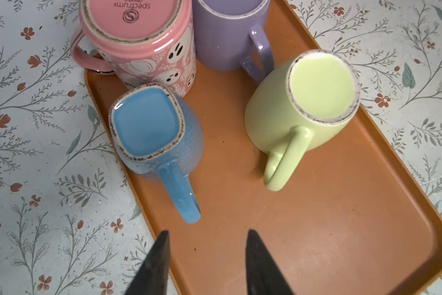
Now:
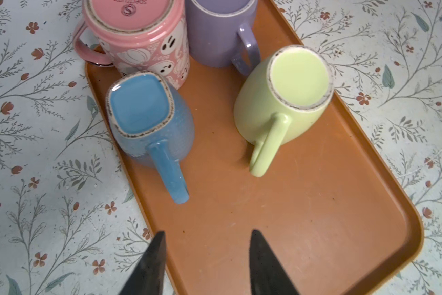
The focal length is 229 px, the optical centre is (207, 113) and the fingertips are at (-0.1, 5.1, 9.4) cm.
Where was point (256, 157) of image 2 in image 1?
[273, 171]
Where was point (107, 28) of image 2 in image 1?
[108, 38]
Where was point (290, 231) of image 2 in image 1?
[308, 245]
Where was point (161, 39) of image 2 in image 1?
[167, 47]
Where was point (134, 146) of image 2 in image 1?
[140, 165]
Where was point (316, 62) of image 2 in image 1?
[340, 69]
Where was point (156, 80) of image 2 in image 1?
[164, 94]
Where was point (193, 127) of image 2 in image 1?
[203, 137]
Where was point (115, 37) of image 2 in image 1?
[116, 47]
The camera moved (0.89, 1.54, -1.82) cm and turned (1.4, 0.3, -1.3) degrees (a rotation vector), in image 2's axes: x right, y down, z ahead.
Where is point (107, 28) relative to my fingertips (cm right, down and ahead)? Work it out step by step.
Same point in image 1: (108, 38)
Lens distortion: small, but non-square pixels can throw off triangulation
Depth ≈ 18.0 cm
Right of the camera ≈ -7.8 cm
Down from the camera ≈ -6.3 cm
From the fingertips = (right, down, depth) − fingertips = (-7.8, -6.3, 18.0) − (-0.1, 5.1, 9.4) = (-7.7, -11.4, 8.6) cm
Would the fingertips close on that exact spot? no
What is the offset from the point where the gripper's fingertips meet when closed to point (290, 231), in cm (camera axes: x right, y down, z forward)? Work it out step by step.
Same point in image 1: (308, 245)
Lens distortion: small
Corrected for the turn = (308, 245) rotated by (-1.4, -0.3, 1.3) degrees = (305, 255)
Disparity in y = 255 − 231 = 24 px
Pixels from centre = 255 − 113 = 142 px
Depth = (focal length × move down − pixels from centre × move ahead) / disparity = (229 × 1.54 − 142 × (-1.82)) / 24 = (352.66 − (-258.44)) / 24 = 611.1 / 24 = 25.5 cm
Right of the camera ≈ 9.3 cm
Down from the camera ≈ 12.3 cm
From the fingertips = (right, down, depth) − fingertips = (9.3, 12.3, 25.5) − (-0.1, 5.1, 9.4) = (9.4, 7.2, 16.1) cm
Would the fingertips close on that exact spot? no
